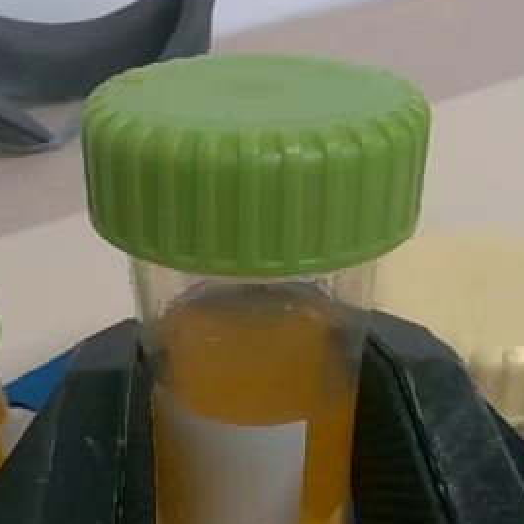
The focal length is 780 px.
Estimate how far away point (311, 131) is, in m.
0.064
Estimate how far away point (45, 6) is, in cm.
52.9
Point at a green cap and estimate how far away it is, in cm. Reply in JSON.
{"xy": [233, 165], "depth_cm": 6.4}
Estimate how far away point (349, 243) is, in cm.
6.8
